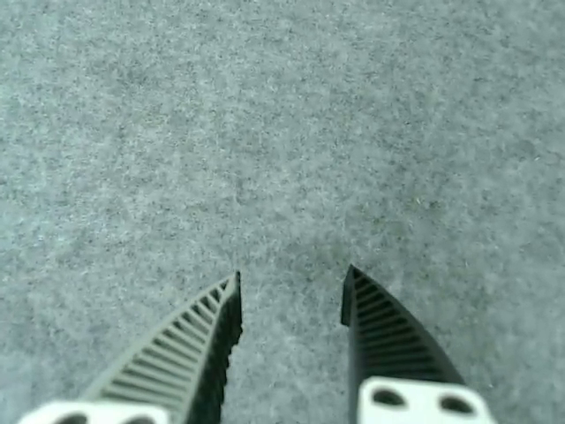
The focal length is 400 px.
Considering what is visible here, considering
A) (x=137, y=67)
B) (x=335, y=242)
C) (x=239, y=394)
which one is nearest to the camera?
(x=239, y=394)

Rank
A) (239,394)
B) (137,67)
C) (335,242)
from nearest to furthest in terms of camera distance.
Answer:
(239,394) < (335,242) < (137,67)

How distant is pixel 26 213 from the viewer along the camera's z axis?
201 mm

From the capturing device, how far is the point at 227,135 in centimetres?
21.7

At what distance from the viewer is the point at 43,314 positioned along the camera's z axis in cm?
18.8

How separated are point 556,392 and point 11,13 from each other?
35.7cm

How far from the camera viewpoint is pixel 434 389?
7.4 centimetres

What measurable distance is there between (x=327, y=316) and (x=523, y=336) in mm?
97

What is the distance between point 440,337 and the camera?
0.19 metres

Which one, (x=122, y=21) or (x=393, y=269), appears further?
(x=122, y=21)

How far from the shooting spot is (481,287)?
201 mm

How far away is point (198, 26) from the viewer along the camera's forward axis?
0.23m

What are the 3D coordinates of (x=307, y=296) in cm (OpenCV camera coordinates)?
(1.3, 4.1, 19.6)

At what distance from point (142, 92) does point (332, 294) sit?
150 millimetres

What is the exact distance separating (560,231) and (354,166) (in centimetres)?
11.4

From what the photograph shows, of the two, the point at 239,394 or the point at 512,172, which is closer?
the point at 239,394

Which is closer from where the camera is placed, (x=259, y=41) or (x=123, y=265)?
(x=123, y=265)

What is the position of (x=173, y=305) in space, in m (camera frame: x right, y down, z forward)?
(-0.052, 0.045, 0.192)

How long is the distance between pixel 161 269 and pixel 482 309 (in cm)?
16.0

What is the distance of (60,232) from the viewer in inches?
7.85

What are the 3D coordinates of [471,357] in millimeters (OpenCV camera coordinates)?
(92, 69, 192)

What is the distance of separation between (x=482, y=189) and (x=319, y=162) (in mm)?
89

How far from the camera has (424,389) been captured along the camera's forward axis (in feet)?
0.24
